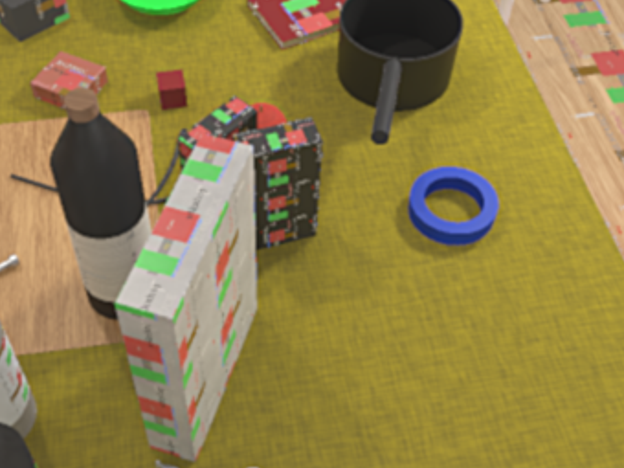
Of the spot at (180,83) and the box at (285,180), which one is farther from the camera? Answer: the spot at (180,83)
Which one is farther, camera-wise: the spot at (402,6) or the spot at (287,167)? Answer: the spot at (402,6)
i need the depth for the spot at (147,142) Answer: about 1236 millimeters
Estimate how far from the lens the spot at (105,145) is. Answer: about 864 millimeters
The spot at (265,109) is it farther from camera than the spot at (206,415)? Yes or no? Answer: yes
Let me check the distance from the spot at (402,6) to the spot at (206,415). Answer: about 701 millimeters
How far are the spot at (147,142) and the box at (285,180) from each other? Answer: about 280 millimeters
